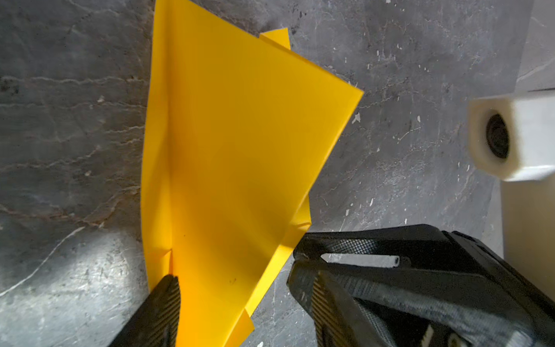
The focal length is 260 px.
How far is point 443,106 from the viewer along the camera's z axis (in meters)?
0.320

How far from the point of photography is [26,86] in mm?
76

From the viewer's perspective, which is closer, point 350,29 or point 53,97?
point 53,97

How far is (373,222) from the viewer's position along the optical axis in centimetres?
26.3

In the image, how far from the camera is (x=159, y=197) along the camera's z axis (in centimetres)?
11.4

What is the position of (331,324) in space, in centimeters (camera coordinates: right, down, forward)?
(1.5, 4.2, 8.6)

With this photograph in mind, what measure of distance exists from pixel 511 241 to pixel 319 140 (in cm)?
12.0

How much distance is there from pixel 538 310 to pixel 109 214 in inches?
6.41

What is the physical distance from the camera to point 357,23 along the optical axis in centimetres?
18.4

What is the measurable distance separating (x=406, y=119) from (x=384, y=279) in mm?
189

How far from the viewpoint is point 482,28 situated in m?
0.356

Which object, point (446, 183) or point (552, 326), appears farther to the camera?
point (446, 183)

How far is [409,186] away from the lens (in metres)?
0.301

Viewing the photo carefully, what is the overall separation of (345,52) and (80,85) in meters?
0.161

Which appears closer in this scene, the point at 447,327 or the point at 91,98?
the point at 91,98

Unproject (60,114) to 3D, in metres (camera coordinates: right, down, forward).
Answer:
(-0.079, -0.020, 0.084)

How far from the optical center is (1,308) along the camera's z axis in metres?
0.088
